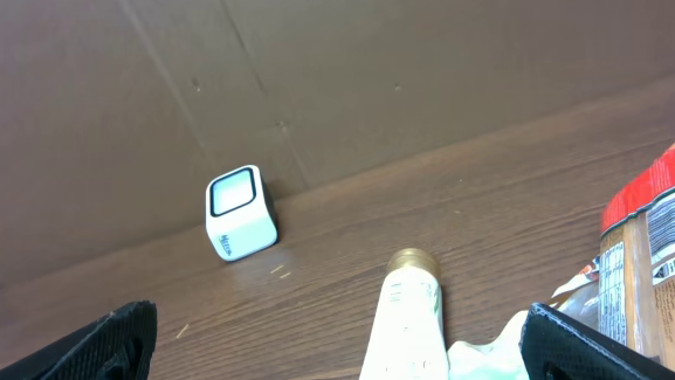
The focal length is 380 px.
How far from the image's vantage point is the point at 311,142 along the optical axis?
2.060 ft

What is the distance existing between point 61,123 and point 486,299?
726 millimetres

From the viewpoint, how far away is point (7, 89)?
63.6cm

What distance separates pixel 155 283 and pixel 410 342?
449 mm

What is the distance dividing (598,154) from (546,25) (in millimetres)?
204

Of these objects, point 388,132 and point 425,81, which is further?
point 388,132

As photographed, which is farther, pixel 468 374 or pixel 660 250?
pixel 468 374

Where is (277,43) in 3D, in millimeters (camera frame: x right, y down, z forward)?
(-89, -217, 561)

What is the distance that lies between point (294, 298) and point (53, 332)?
0.41 meters

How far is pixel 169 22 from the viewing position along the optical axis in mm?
561

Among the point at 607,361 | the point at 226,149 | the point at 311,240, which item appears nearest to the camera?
the point at 607,361

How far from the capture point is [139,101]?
2.043 ft

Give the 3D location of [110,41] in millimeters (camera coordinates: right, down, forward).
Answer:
(-353, -231, 582)

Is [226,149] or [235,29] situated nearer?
[235,29]

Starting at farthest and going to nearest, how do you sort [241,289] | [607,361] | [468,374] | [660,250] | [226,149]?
[226,149] → [241,289] → [468,374] → [660,250] → [607,361]

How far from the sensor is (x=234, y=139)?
639mm

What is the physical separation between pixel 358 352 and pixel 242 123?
0.43 metres

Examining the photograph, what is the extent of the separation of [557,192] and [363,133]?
0.30 m

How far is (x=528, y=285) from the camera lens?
1.035 ft

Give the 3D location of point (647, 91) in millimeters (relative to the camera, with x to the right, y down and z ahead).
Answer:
(427, -135, 516)

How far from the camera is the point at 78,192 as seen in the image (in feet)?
2.36

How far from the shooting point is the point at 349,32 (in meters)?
0.55

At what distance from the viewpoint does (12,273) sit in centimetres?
83.6
